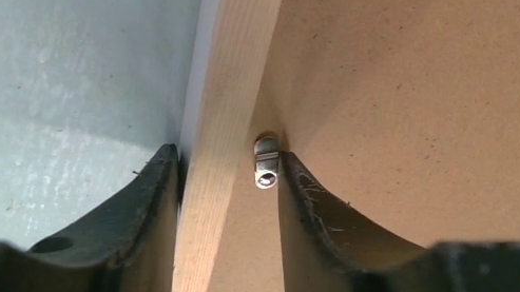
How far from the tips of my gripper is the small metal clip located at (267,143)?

1.3 centimetres.

